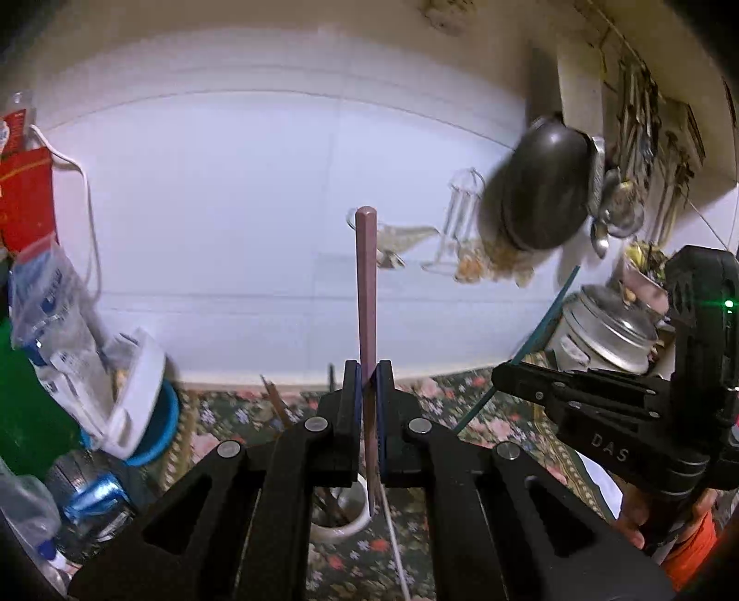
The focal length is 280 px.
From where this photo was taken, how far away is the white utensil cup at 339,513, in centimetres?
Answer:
27.4 centimetres, roughly.
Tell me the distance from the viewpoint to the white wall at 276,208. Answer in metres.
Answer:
It's 0.317 metres away.
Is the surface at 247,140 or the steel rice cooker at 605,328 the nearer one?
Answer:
The surface at 247,140 is the nearer one.
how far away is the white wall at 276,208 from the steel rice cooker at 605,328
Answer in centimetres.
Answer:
Around 58.9 centimetres.
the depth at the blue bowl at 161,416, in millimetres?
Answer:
Maybe 317 millimetres.
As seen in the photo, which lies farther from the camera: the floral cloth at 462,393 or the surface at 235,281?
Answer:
It's the floral cloth at 462,393.
